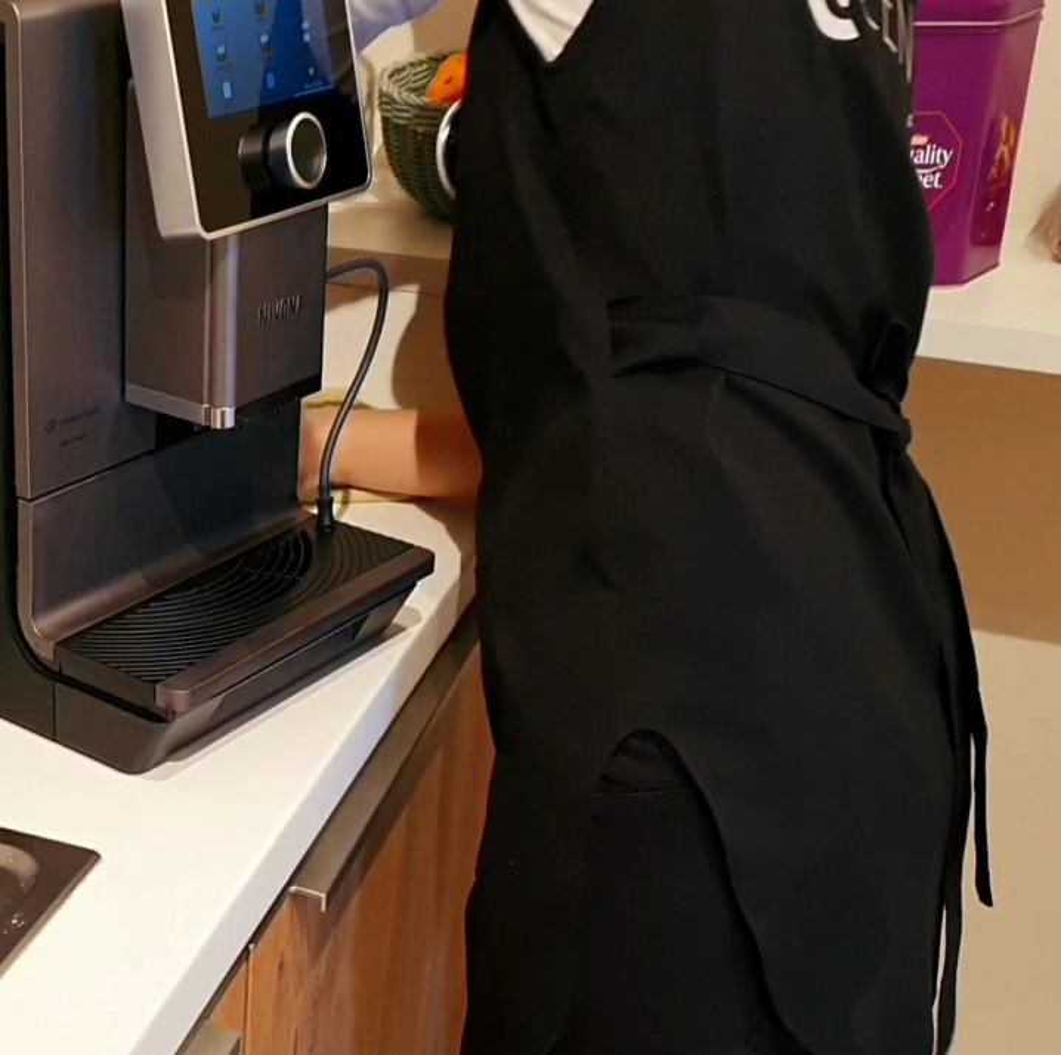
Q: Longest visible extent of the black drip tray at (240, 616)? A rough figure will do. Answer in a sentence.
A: Tip to tip, the black drip tray at (240, 616) measures about 24 centimetres.
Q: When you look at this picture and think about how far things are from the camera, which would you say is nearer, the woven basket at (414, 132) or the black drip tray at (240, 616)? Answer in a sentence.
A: Comparing the woven basket at (414, 132) and the black drip tray at (240, 616), the smaller distance from the camera belongs to the black drip tray.
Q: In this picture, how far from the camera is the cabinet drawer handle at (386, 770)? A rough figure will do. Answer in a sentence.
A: From the viewpoint of this photo, the cabinet drawer handle at (386, 770) is 160 centimetres away.
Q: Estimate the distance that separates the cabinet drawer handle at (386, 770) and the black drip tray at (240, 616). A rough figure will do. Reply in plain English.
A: Straight-line distance, the cabinet drawer handle at (386, 770) to the black drip tray at (240, 616): 16 centimetres.
